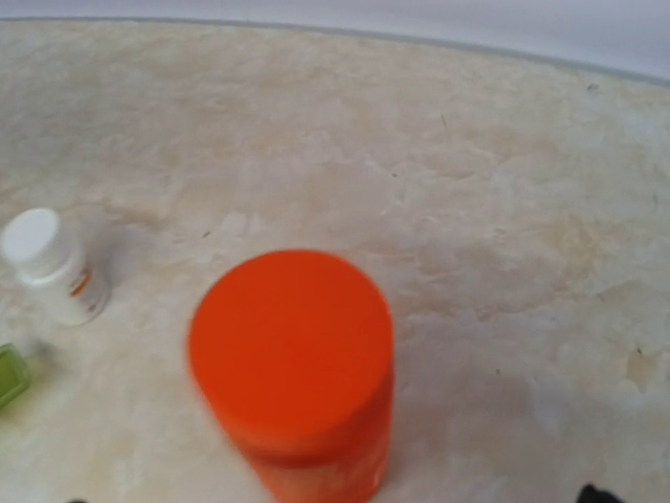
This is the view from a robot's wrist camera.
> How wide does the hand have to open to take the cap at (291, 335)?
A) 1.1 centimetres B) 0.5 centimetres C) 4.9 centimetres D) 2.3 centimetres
C
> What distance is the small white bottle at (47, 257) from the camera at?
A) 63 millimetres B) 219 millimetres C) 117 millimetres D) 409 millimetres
B
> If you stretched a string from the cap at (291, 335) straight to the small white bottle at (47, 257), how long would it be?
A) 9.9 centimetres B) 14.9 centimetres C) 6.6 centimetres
B
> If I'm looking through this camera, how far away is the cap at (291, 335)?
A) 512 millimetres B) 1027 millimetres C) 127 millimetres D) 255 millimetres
C
